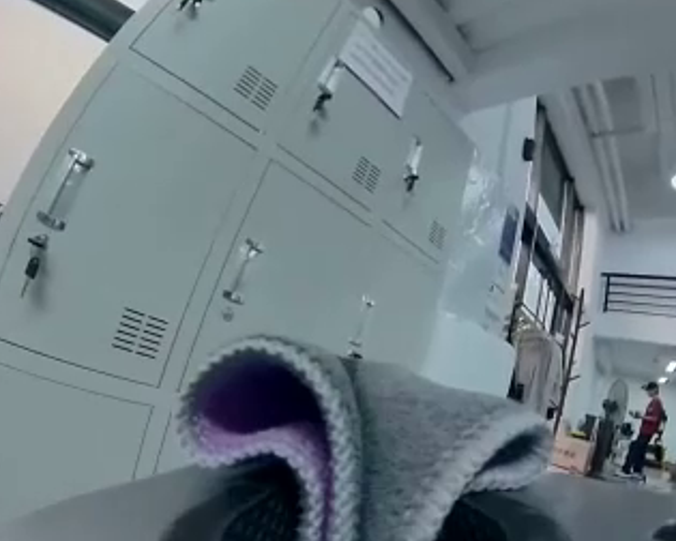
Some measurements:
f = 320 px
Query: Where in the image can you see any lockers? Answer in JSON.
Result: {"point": [153, 211]}
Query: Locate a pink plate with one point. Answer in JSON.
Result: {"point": null}
